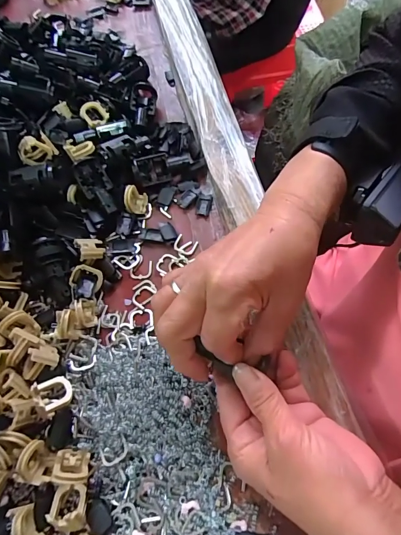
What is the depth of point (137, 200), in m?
0.317
